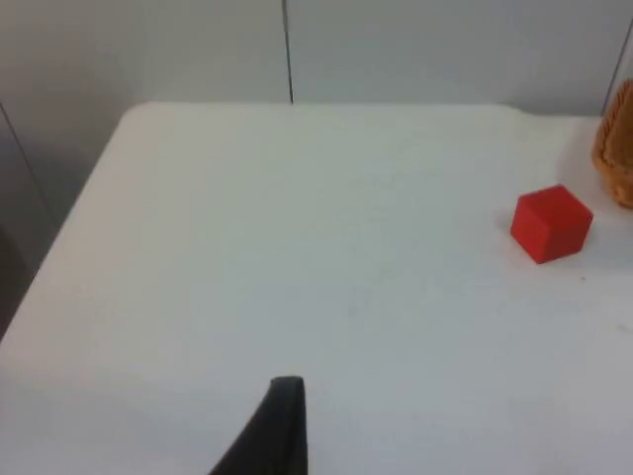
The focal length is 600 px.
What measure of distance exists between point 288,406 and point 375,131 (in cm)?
67.2

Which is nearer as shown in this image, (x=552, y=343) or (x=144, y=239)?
(x=552, y=343)

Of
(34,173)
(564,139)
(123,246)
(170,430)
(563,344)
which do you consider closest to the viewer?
(170,430)

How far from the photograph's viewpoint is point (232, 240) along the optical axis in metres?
0.60

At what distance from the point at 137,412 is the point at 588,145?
1.874 feet

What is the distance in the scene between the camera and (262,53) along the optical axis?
0.74 meters

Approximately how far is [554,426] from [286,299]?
23.9cm

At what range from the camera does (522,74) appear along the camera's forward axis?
749 mm

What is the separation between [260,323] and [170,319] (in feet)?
0.26

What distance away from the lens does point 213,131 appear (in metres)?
0.75

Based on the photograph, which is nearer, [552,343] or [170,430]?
[170,430]

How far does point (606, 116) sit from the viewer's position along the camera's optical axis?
0.65 metres

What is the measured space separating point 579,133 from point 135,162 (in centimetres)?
52.7

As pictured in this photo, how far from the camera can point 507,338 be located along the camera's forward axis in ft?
1.67

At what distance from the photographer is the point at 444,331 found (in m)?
0.52

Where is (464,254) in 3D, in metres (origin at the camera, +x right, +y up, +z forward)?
(0.138, -0.006, 0.583)

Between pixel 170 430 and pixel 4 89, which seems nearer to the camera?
pixel 170 430

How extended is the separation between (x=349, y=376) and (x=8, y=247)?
73.5cm

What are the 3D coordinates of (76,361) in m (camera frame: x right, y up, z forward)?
(-0.198, -0.092, 0.497)

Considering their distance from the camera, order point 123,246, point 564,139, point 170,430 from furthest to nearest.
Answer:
point 564,139 → point 123,246 → point 170,430

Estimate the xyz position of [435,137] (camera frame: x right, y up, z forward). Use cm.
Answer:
(13.9, 13.5, 73.4)

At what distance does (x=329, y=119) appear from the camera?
0.77m

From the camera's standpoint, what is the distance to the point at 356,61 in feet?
2.45
